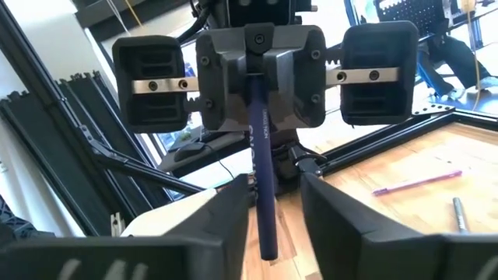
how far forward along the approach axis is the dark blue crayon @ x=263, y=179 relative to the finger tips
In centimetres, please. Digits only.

0.8

